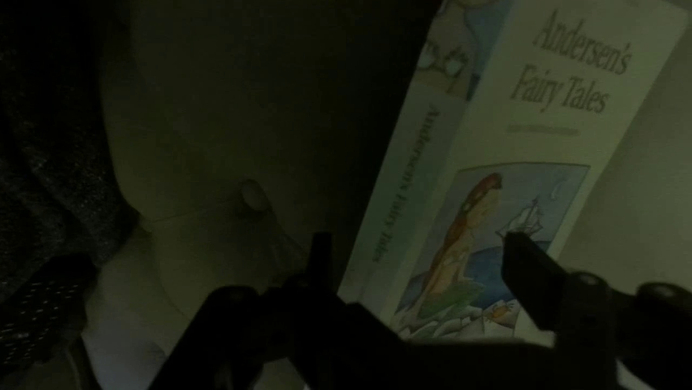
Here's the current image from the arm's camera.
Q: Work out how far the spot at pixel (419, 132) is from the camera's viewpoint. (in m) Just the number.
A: 0.14
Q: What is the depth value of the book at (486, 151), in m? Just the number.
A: 0.15
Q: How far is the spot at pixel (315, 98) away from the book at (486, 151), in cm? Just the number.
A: 8
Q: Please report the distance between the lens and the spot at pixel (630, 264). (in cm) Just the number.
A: 22
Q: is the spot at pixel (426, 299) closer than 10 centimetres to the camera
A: No.
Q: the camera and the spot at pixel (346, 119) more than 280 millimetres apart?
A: No.
